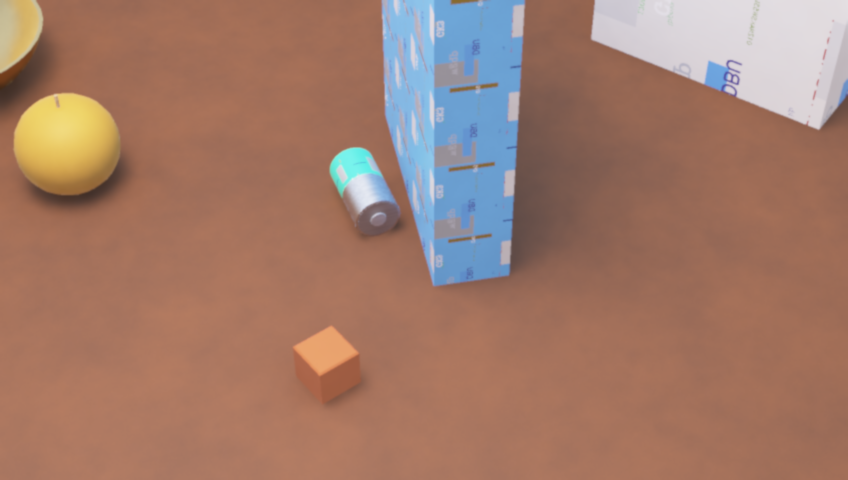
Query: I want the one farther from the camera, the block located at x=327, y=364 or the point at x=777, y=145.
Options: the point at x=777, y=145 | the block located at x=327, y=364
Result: the point at x=777, y=145
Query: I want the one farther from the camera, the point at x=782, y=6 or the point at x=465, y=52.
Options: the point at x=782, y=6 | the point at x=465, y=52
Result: the point at x=782, y=6
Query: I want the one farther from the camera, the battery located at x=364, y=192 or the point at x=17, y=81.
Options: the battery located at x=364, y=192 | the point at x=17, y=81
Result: the point at x=17, y=81
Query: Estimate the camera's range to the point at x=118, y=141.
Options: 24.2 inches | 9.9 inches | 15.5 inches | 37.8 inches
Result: 37.8 inches
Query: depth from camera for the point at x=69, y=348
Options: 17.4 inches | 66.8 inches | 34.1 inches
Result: 34.1 inches
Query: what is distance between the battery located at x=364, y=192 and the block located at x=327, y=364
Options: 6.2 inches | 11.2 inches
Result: 6.2 inches
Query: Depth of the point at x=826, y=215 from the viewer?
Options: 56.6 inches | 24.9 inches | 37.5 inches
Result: 37.5 inches
